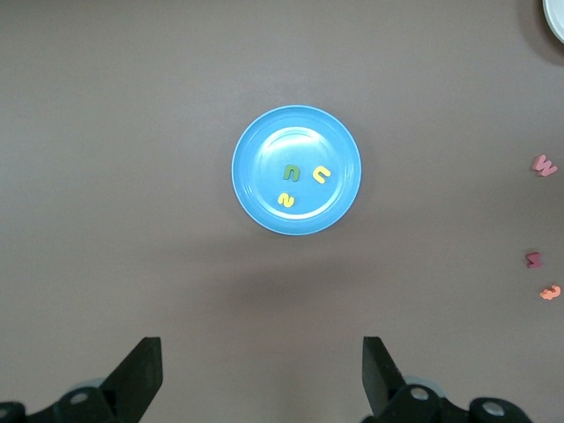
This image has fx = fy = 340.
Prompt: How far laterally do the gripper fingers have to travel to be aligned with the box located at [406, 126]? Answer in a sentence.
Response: I can't see the box here.

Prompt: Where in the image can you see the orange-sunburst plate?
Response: I can't tell, because I don't see any orange-sunburst plate.

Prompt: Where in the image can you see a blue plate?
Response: [259, 159]

